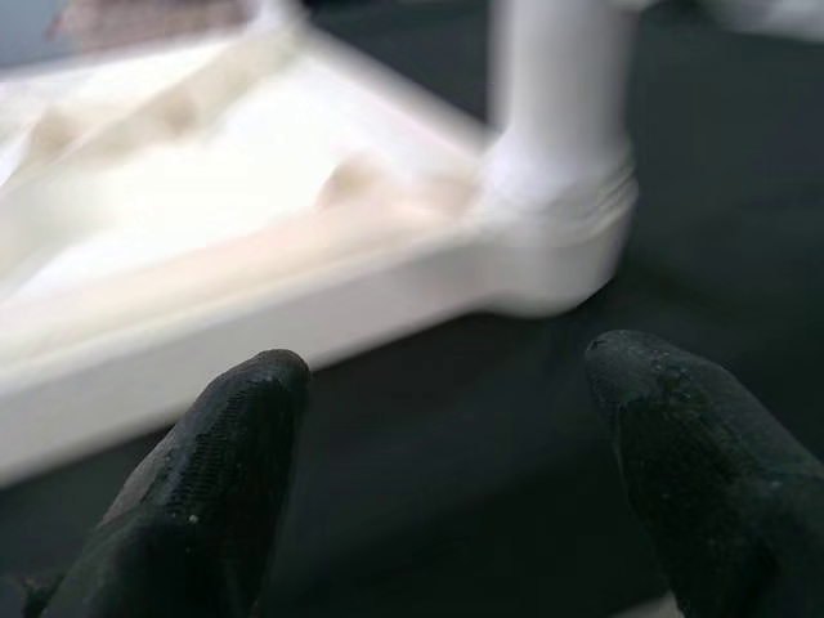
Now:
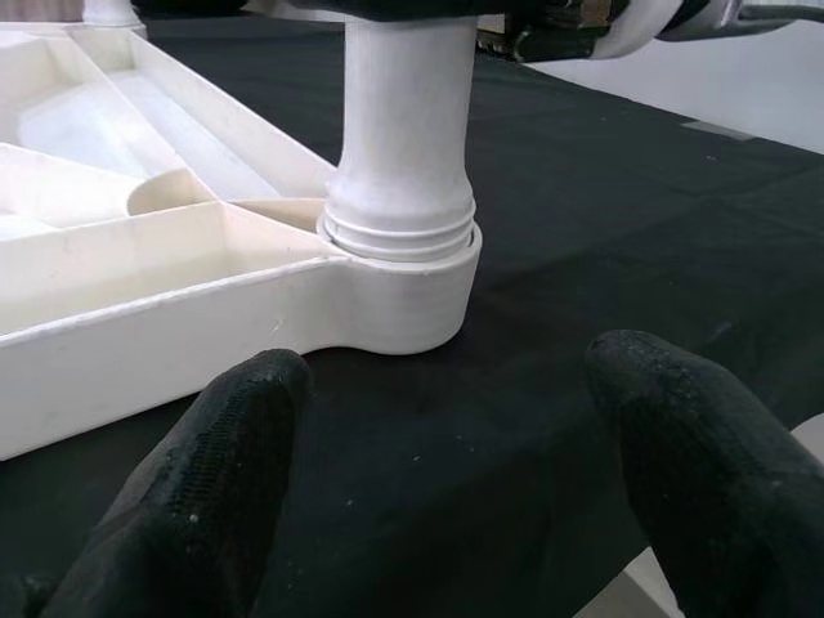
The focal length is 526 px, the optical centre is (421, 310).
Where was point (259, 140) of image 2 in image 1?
[418, 118]
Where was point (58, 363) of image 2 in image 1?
[290, 316]
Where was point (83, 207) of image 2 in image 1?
[283, 189]
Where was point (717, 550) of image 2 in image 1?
on the gripper
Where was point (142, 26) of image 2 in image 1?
[306, 13]
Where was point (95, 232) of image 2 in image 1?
[302, 212]
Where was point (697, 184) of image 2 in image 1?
out of view
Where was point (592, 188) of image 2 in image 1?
[758, 139]
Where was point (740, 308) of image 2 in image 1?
out of view
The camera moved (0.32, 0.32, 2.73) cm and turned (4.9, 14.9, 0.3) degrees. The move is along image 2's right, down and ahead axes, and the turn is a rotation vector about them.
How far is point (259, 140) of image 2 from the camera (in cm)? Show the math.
Match in image 1: (418, 118)
Lens distortion: small
Without the rotation = (418, 118) rotated by (-4.9, -14.9, -0.3) degrees = (279, 162)
Parallax in y = 162 - 140 = 22 px
Pixels from centre = 162 - 310 = -148 px
Depth = (focal length * move down - pixels from centre * move ahead) / parallax = (526 * 0.32 - (-148) * 2.73) / 22 = (168.32 - (-404.04)) / 22 = 572.36 / 22 = 26.0 cm
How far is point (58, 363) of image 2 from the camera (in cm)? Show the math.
Match in image 1: (290, 316)
Lens distortion: small
Without the rotation = (290, 316) rotated by (-4.9, -14.9, -0.3) degrees = (130, 366)
Parallax in x = 130 - 58 = 72 px
Pixels from centre = 130 - 421 = -291 px
Depth = (focal length * move right - pixels from centre * move ahead) / parallax = (526 * 0.32 - (-291) * 2.73) / 72 = (168.32 - (-794.43)) / 72 = 962.75 / 72 = 13.4 cm
